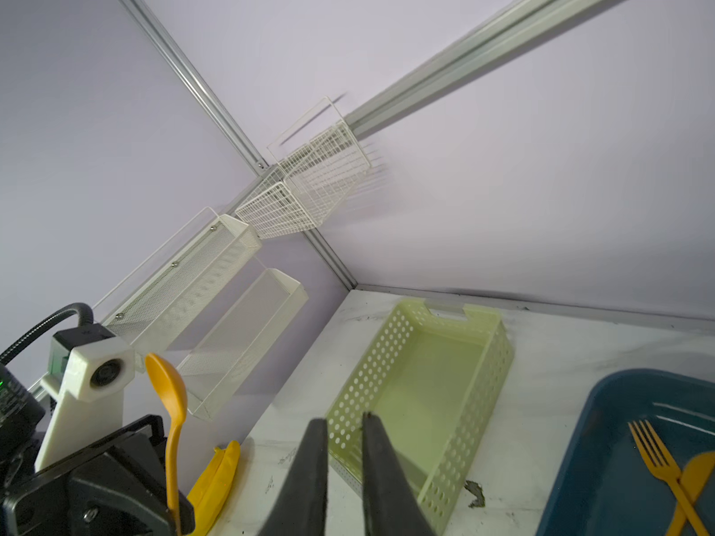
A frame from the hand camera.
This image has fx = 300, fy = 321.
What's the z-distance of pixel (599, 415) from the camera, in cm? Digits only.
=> 33.4
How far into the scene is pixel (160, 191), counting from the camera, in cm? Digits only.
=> 64.5
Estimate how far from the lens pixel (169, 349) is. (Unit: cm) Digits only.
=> 65.9
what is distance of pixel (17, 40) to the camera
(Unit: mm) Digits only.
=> 499
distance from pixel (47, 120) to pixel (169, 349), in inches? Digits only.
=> 18.9
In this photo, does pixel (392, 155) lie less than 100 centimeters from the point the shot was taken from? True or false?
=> True.
